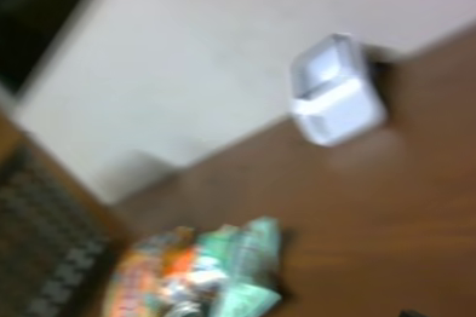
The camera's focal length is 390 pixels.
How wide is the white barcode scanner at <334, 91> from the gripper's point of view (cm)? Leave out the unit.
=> 9.5
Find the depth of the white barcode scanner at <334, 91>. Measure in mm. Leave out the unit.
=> 451
